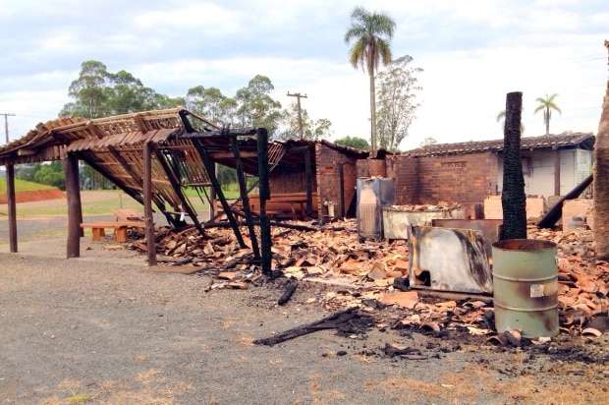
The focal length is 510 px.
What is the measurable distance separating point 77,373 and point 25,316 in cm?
274

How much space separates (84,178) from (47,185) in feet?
25.9

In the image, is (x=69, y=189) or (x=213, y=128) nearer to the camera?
(x=213, y=128)

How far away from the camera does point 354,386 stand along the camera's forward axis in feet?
13.9

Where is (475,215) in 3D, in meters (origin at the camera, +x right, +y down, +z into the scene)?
(4.98, 0.39, 14.92)

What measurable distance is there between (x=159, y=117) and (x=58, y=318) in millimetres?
4406

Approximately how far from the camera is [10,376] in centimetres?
469

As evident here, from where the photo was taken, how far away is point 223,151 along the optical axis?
34.7ft

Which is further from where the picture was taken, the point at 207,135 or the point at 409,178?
the point at 409,178

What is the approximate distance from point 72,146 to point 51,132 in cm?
53

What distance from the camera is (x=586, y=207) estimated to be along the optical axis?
11484mm

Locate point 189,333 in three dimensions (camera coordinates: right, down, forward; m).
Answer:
(-1.33, 1.51, 5.91)

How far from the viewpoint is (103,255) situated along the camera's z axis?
40.2 ft

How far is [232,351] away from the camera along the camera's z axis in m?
5.24

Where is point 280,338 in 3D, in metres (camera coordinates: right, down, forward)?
(-0.26, 1.47, 5.56)

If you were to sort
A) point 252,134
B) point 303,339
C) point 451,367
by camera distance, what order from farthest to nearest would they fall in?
point 252,134, point 303,339, point 451,367

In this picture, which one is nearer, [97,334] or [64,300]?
[97,334]

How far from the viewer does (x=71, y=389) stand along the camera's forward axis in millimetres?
4320

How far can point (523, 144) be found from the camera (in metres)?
23.8

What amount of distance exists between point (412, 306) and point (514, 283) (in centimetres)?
145

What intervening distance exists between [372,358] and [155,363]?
82.1 inches

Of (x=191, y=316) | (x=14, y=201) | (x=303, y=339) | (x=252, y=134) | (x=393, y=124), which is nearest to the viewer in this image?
(x=303, y=339)

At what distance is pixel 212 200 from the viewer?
1542 centimetres
